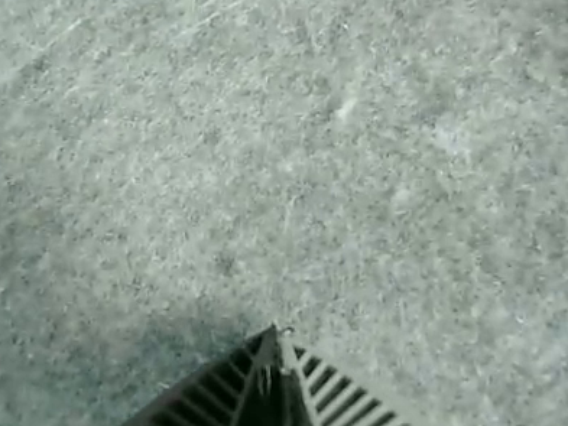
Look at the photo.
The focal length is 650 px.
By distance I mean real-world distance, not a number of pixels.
### How much distance lies between the spot at (484, 413) and the spot at (531, 23), point to point? Reply in plain English.
Measured in 3D, the distance from the spot at (484, 413) to the spot at (531, 23) is 3.5 inches.

### Along the viewing direction, how far away is the spot at (539, 49)? Reply in plain English.
The camera is separated from the spot at (539, 49) by 5.8 inches.

### Which of these two is further from the camera: the spot at (451, 23), the spot at (484, 413)? Reply in plain English.
Of the spot at (451, 23) and the spot at (484, 413), the camera is farther from the spot at (451, 23).

### For this image, is the spot at (308, 306) less than 10 inches away from the camera?
Yes

### Find the depth of the spot at (441, 419). Reply in plain English.
The z-distance from the camera to the spot at (441, 419) is 5.3 inches.

### Can you tell how far the spot at (531, 23) is from the camera? Reply in plain English.
The scene depth at the spot at (531, 23) is 5.9 inches.

### Estimate depth: the spot at (364, 299). Reply in plain English.
Measured from the camera, the spot at (364, 299) is 5.7 inches away.

